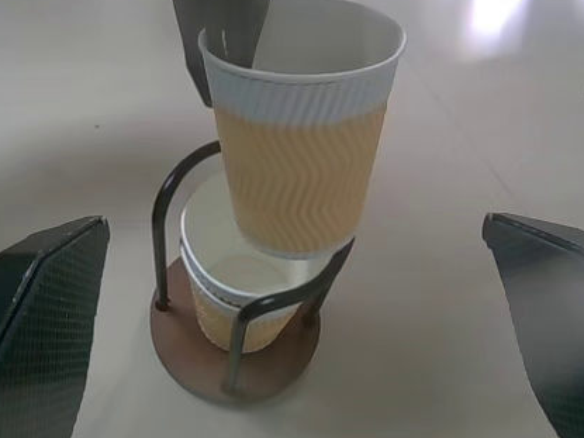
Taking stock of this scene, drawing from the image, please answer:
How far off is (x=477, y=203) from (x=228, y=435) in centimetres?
24.9

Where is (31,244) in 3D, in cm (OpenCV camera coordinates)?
(-3.8, 0.4, 7.9)

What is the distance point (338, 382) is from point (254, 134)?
0.649 ft

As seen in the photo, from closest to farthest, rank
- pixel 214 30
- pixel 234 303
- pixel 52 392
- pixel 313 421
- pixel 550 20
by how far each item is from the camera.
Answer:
pixel 52 392, pixel 214 30, pixel 234 303, pixel 313 421, pixel 550 20

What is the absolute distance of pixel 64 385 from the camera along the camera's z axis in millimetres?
78

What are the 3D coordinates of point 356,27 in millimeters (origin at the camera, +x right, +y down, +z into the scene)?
(23, -69, 199)

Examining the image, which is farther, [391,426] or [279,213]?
[391,426]

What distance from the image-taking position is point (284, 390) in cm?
32.5

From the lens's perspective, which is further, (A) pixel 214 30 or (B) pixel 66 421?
(A) pixel 214 30

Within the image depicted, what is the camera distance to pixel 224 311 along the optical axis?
25.9 cm

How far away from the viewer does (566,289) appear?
0.08 m

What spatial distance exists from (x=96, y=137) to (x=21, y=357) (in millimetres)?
361

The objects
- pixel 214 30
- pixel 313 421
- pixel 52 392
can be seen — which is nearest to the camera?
pixel 52 392

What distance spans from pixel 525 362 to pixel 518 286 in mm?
12

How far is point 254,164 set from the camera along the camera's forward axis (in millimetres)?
194

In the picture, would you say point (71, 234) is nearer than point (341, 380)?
Yes

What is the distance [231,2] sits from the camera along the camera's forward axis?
0.596 feet

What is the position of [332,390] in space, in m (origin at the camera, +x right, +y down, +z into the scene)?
(0.023, 0.099, 0.330)

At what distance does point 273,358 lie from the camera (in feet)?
1.07

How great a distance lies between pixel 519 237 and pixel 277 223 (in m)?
0.12

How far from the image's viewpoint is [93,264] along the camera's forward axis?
0.303 feet

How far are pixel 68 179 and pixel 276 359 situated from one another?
0.619 feet

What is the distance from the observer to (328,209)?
208 mm
